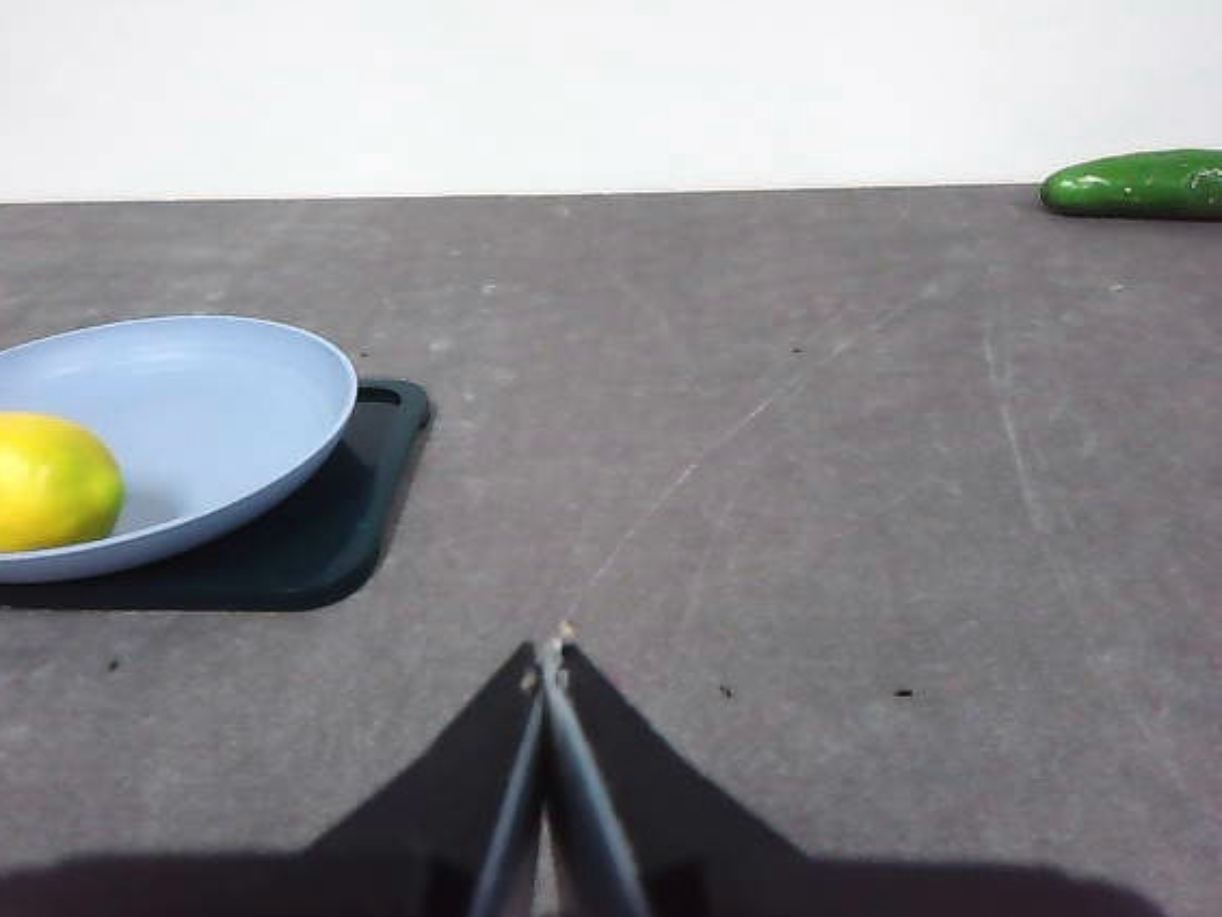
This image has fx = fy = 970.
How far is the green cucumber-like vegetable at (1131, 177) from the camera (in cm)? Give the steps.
True size: about 4.0 cm
Endpoints: (1131, 154), (1131, 215)
Apparent size = 215 - 154 = 61 px
Depth = focal length * true size / apparent size = 970 * 4.0 / 61 = 63.6 cm
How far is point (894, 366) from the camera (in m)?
0.485
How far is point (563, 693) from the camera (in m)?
0.112
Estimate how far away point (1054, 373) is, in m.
0.470
